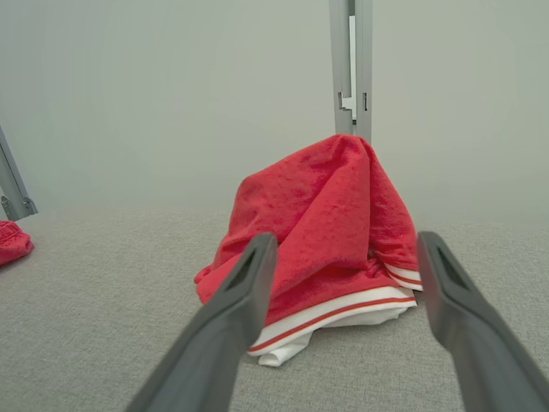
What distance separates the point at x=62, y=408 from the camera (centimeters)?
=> 27.0 centimeters
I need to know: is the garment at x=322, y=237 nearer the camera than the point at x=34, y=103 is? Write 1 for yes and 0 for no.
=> 1
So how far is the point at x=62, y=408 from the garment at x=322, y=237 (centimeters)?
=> 22.1 centimeters
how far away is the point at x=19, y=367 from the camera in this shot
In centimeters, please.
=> 31.2 centimeters
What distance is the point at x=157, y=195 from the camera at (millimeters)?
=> 1012 millimeters
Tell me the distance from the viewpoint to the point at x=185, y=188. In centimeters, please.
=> 98.2 centimeters
